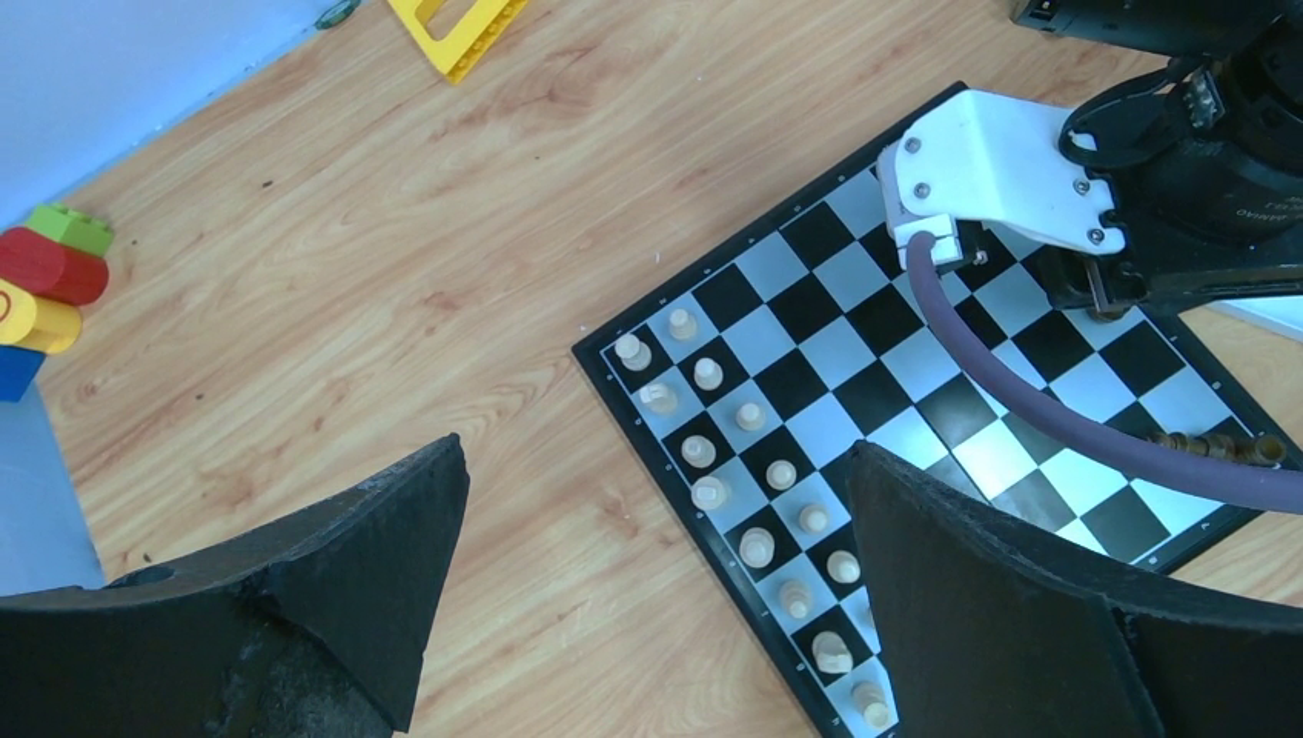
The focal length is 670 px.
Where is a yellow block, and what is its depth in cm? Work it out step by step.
Position in the image: (39, 322)
Edge pixels: (31, 350), (42, 298)
Apparent span = √((42 - 31)² + (350 - 298)²) = 53 px
Physical span ≈ 3.7 cm
Distance = focal length × physical span / apparent span = 670 × 3.7 / 53 = 46.8 cm
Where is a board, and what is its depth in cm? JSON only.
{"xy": [825, 349], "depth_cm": 37.7}
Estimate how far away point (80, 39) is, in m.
0.43
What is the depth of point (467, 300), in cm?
43.4
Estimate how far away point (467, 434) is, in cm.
41.8
